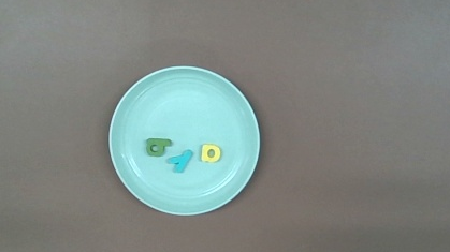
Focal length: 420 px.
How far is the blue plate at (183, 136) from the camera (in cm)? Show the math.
Physical span ≈ 19.8 cm
Edge pixels: (110, 141), (259, 141)
Span in the image = 259 - 110 = 149 px
Distance = focal length · physical span / span in the image = 420 · 19.8 / 149 = 55.8 cm
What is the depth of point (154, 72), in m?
0.535
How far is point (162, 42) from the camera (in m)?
0.552
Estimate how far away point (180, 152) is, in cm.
57.2
